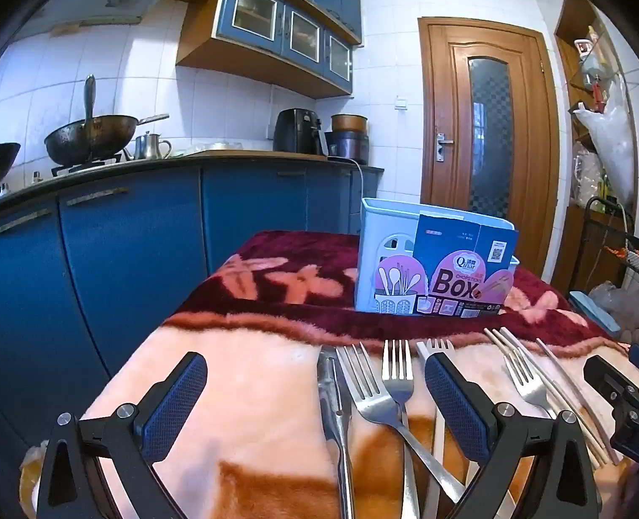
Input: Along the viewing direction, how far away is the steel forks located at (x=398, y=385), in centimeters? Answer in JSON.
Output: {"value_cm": 16.2}
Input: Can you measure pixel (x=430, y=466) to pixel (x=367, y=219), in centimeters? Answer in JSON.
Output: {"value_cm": 20.6}
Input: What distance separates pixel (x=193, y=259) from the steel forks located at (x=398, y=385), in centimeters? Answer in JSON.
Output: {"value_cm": 63.5}
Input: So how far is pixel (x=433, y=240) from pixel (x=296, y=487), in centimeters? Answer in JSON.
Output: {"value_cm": 22.2}
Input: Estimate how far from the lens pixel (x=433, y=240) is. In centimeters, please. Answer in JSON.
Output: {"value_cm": 22.7}
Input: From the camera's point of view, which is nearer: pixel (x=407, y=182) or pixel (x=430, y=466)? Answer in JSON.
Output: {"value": "pixel (x=430, y=466)"}
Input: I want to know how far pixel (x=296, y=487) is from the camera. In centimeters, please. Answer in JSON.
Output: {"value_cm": 9.3}
